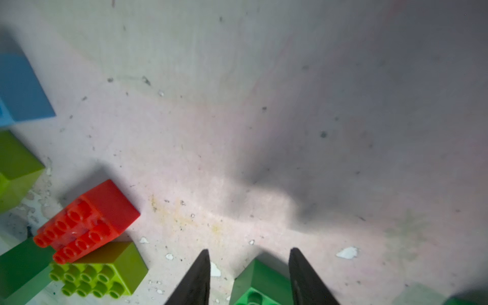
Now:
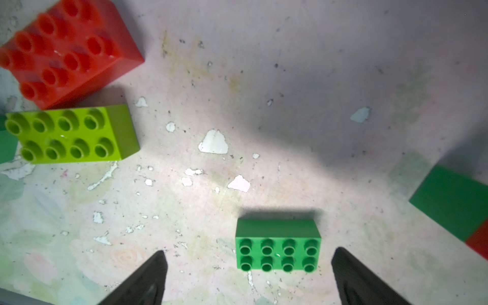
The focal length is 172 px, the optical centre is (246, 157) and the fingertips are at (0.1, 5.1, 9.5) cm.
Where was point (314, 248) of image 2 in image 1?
out of view
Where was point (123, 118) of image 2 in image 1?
[131, 255]
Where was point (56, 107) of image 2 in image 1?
[79, 262]
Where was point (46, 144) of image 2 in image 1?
[76, 287]
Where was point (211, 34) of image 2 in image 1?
[190, 196]
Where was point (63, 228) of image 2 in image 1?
out of view
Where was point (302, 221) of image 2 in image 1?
out of view
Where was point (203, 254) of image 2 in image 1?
out of view
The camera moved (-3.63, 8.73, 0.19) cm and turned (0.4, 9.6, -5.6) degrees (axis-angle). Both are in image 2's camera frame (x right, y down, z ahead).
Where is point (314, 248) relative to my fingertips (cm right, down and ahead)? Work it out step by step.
Same point in image 1: out of view, so can't triangulate
Depth: about 12.6 cm
Right of the camera: about 5.0 cm
Down from the camera: about 6.2 cm
Offset = (right, down, depth) - fingertips = (5.0, 6.2, 12.6) - (0.1, 5.1, 9.5) = (4.9, 1.1, 3.1) cm
Is that point where the fingertips would close? no
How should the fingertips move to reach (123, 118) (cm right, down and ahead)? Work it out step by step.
Same point in image 1: (131, 255)
Lens distortion: small
With the camera's turn undone = (131, 255) rotated by (-0.4, -9.6, 5.6) degrees = (72, 256)
Disparity in y = 256 - 118 = 138 px
Pixels from centre = 256 - 157 = 99 px
Depth = (focal length * move down - pixels from centre * move ahead) / disparity = (172 * 8.73 - 99 * 0.19) / 138 = (1501.56 - 18.81) / 138 = 1482.75 / 138 = 10.7 cm
Right of the camera = (x - centre x) * depth / focal length = (123 - 246) * 10.7 / 172 = -7.7 cm
Down from the camera = (y - centre y) * depth / focal length = (118 - 157) * 10.7 / 172 = -2.4 cm
Offset = (right, down, depth) - fingertips = (-7.7, -2.4, 10.7) - (0.1, 5.1, 9.5) = (-7.8, -7.5, 1.2) cm
Is that point where the fingertips would close? no
